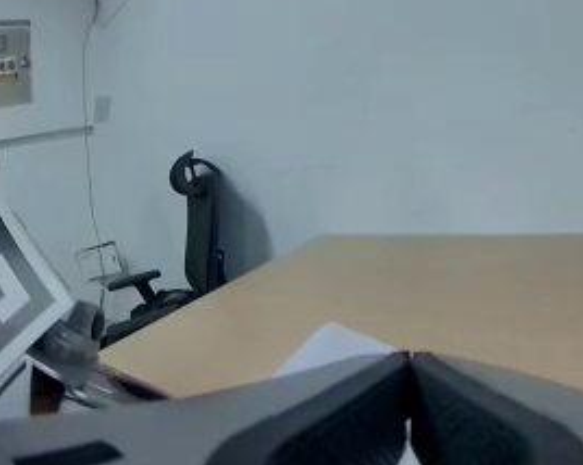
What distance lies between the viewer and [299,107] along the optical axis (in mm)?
1018

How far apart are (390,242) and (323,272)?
0.216m

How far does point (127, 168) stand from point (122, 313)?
116.2cm

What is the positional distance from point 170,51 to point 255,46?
619 millimetres

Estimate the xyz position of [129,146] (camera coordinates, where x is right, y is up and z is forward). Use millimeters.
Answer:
(-1017, 493, 2045)

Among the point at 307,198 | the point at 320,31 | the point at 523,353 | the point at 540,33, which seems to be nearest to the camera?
the point at 523,353

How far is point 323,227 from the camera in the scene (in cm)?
110.6

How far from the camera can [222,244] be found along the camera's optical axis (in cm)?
157.4

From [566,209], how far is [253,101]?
1.052m

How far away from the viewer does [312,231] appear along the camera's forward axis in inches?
45.22

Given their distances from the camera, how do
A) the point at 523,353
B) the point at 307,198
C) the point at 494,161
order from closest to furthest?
the point at 523,353 → the point at 494,161 → the point at 307,198

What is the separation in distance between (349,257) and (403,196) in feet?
0.741

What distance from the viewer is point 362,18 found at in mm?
772

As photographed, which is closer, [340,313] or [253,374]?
[253,374]

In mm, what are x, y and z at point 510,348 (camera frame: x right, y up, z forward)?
(275, -167, 362)

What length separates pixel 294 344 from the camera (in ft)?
1.787

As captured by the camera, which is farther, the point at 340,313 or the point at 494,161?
the point at 494,161

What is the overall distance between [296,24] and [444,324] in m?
0.946

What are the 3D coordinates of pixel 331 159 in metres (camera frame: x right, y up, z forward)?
(0.116, 0.221, 0.993)

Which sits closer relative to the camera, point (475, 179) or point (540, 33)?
point (540, 33)

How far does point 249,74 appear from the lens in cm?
113.3

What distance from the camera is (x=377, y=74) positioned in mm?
797

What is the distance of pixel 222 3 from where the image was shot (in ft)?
3.714
